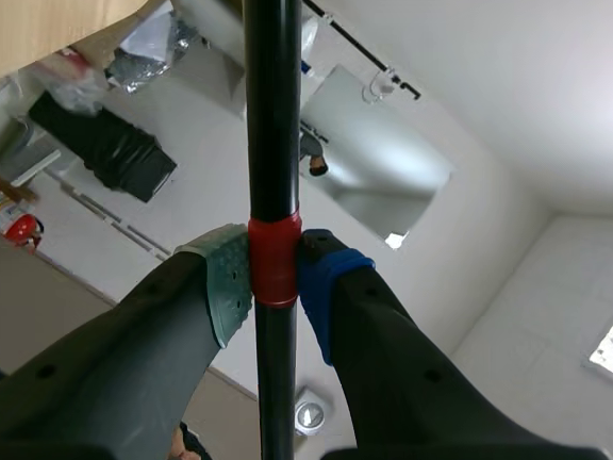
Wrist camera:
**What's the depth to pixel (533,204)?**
Approximately 99.0 in.

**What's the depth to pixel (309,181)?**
Approximately 92.0 in.

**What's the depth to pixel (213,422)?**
Approximately 94.6 in.

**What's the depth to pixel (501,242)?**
Approximately 98.6 in.

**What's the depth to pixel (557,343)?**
Approximately 74.8 in.

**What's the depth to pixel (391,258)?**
Approximately 96.0 in.

